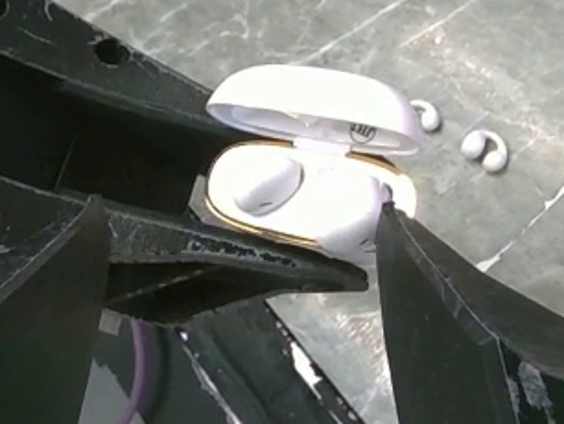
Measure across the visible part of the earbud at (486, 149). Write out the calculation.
Real size ≈ 2.8 cm
Opposite edges: (467, 137), (507, 162)
Size in pixels = √((507 − 467)² + (162 − 137)²) = 47 px
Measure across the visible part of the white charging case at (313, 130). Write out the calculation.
Real size ≈ 4.2 cm
Opposite edges: (303, 244), (320, 68)
Size in pixels = √((320 − 303)² + (244 − 68)²) = 177 px
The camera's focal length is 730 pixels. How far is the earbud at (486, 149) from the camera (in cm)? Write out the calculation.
Depth = focal length × real size ÷ size in pixels = 730 × 2.8 ÷ 47 = 43.5 cm
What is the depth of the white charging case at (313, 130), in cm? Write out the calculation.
Depth = focal length × real size ÷ size in pixels = 730 × 4.2 ÷ 177 = 17.3 cm
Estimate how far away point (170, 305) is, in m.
0.215
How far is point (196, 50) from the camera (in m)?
0.567
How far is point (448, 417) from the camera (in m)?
0.087
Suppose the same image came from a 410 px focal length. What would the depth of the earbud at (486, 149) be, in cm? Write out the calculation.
Depth = focal length × real size ÷ size in pixels = 410 × 2.8 ÷ 47 = 24.4 cm
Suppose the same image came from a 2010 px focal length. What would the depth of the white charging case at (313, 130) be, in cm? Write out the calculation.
Depth = focal length × real size ÷ size in pixels = 2010 × 4.2 ÷ 177 = 47.7 cm
